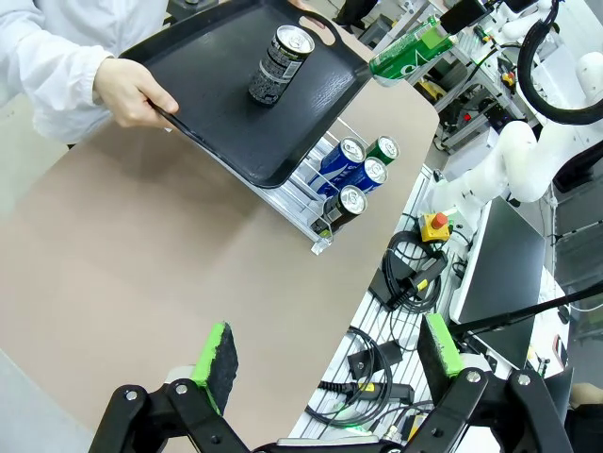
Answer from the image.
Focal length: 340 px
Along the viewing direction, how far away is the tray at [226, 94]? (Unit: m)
0.471 metres.

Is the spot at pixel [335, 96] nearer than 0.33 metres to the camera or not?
Nope.

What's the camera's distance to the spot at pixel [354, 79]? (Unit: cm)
61.6 centimetres.

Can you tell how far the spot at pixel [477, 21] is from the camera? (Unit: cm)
29.1 centimetres.

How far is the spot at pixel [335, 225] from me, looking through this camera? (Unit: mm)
585 millimetres.

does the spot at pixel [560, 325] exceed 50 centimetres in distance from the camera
Yep.

